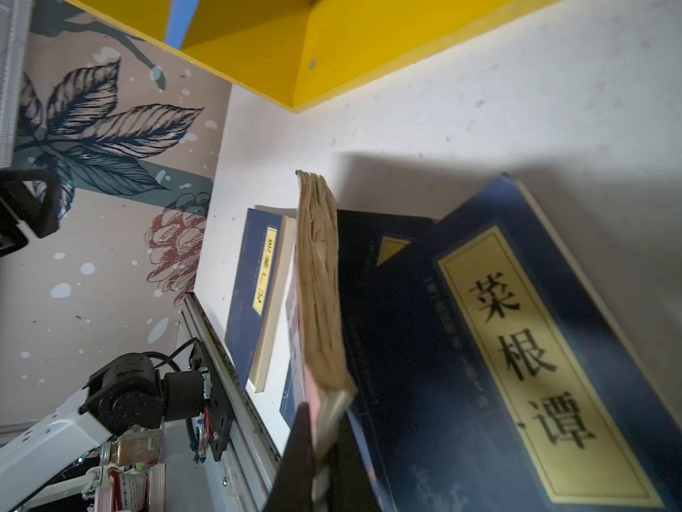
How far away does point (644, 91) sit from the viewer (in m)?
0.117

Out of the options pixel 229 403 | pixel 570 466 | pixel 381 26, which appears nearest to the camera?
pixel 570 466

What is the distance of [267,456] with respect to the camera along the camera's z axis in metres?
0.304

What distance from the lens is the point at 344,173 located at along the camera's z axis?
0.829 feet

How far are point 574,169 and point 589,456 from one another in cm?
10.2

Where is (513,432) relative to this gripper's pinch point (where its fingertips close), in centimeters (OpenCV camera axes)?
(7.4, 1.5, 2.3)

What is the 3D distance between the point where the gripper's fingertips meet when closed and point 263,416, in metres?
0.260

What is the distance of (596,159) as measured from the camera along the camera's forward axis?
12.5 cm

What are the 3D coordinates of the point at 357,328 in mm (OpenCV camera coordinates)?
(9, 42, 182)

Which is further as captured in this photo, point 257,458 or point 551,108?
point 257,458

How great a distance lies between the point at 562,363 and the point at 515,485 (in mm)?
49

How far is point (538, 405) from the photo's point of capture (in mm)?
113

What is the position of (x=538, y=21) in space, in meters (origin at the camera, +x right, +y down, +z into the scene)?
(0.097, -0.109, 0.148)

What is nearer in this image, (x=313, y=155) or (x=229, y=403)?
(x=313, y=155)

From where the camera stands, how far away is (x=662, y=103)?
113 mm

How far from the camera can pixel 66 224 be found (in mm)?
530

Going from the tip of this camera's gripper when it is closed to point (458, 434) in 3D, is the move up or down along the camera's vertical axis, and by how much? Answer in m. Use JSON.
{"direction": "down", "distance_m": 0.025}

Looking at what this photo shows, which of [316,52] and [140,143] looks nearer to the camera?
[316,52]

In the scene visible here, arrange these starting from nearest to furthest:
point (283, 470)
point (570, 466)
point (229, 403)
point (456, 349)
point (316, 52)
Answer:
1. point (283, 470)
2. point (570, 466)
3. point (456, 349)
4. point (316, 52)
5. point (229, 403)

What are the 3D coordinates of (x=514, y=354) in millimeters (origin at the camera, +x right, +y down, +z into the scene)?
(68, 36, 119)

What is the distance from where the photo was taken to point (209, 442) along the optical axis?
0.396 meters

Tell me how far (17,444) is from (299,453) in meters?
0.464

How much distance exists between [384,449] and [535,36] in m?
0.215

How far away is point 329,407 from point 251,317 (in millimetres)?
280

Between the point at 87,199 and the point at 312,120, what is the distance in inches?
20.99

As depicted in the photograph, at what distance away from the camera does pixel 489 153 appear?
0.520ft

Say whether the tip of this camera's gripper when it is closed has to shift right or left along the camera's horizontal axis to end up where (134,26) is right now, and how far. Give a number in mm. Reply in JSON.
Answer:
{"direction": "left", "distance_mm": 166}
